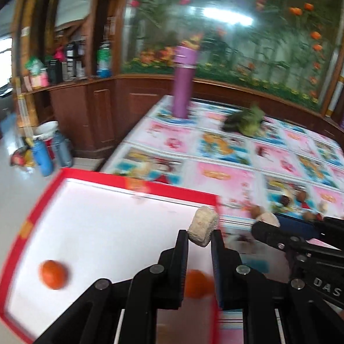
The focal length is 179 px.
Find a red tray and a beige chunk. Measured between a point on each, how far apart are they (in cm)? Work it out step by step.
Red tray: pixel (139, 188), depth ~ 24.9 cm
Beige chunk: pixel (203, 227), depth ~ 11.1 cm
Difference across the image ~ 9.2 cm
Depth difference = 24.9 - 11.1 = 13.8 cm
Distance = sqrt(difference across the image**2 + depth difference**2) = sqrt(9.2**2 + 13.8**2) = 16.6 cm
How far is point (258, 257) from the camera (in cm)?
23.0
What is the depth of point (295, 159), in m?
0.46
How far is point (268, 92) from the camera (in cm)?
118.3
